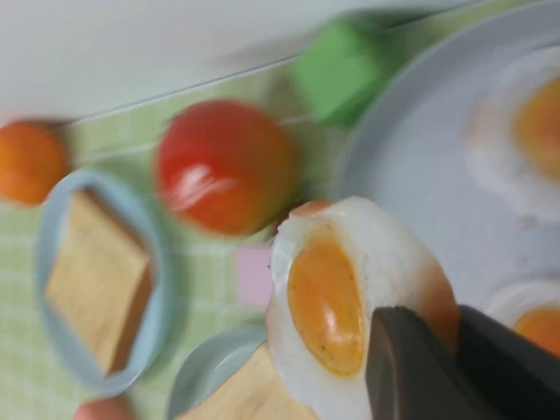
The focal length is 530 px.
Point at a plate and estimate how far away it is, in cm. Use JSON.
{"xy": [85, 178], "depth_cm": 45.1}
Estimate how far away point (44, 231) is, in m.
0.501
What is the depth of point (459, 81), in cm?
22.9
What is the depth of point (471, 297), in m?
0.237
